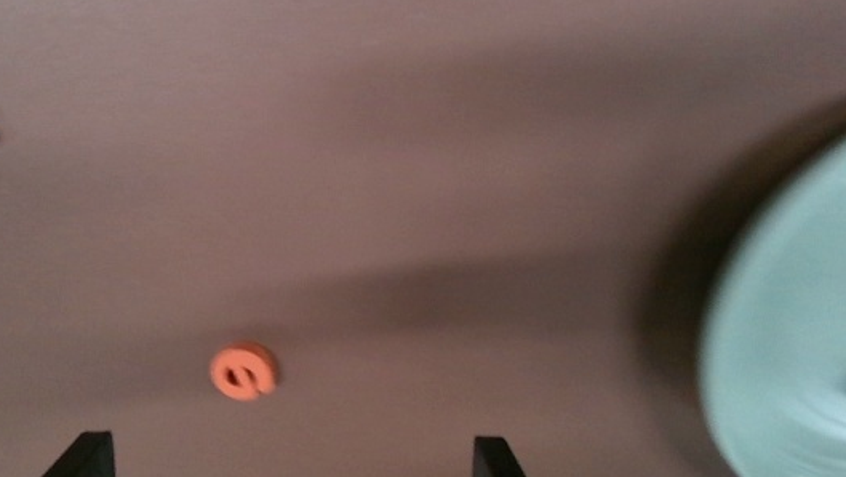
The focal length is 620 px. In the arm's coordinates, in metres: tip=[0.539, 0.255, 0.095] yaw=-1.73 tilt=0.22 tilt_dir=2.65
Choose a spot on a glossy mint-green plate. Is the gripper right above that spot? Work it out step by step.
Glossy mint-green plate: pixel (774, 333)
Going straight down, the gripper lands at: (329, 289)
Error right in the picture ≈ 0.181 m
Error up in the picture ≈ -0.013 m
Picture right, in the arm's axes = (cos(yaw), sin(yaw)) = (cos(-1.73), sin(-1.73)) = (-0.159, -0.987)
Picture up, in the arm's axes = (-sin(yaw), cos(yaw)) = (0.987, -0.159)
Move = error right · picture right + error up · picture up = 0.181 · (-0.159, -0.987) + (-0.013) · (0.987, -0.159) = (-0.042, -0.177) m
New position = tip + move = (0.539, 0.255) + (-0.042, -0.177) = (0.497, 0.078) m
Length of the move = √((-0.042)² + (-0.177)²) = 0.182 m
Lined up (within 0.02 m)? 0.182 ≥ 0.02, so no
